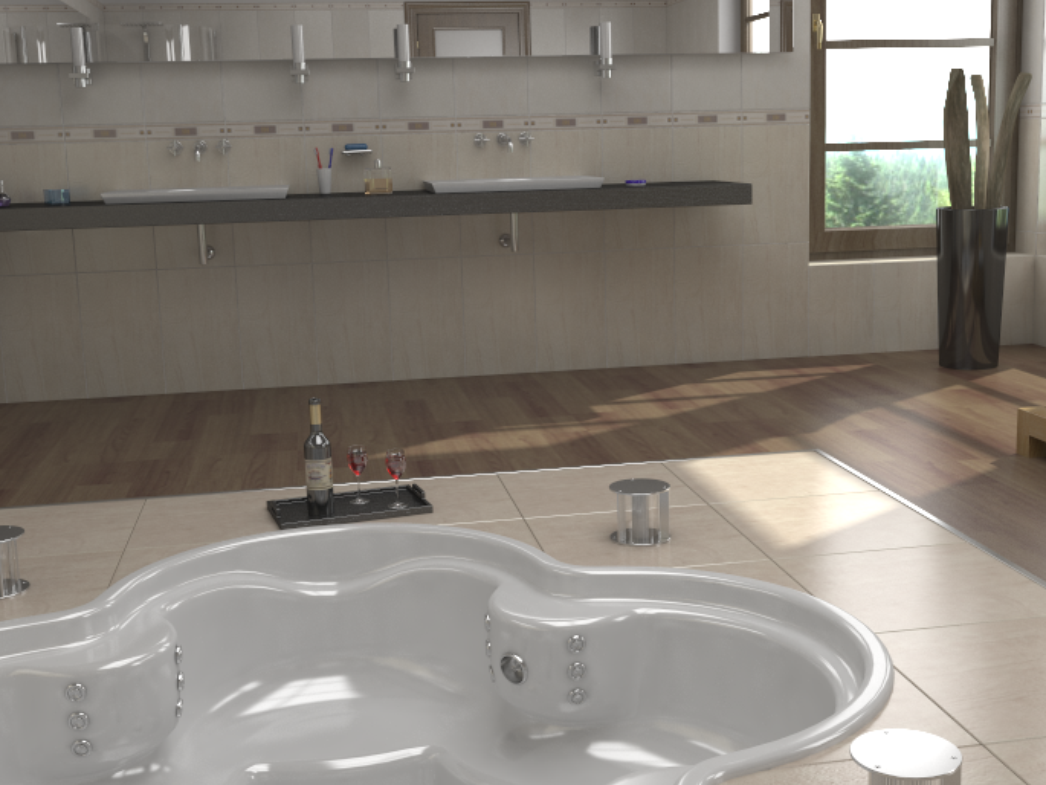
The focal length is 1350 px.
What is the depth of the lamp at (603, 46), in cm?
541.1
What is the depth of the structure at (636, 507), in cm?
331.9
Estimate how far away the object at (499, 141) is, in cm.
544.2
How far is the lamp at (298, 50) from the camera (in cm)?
519.1
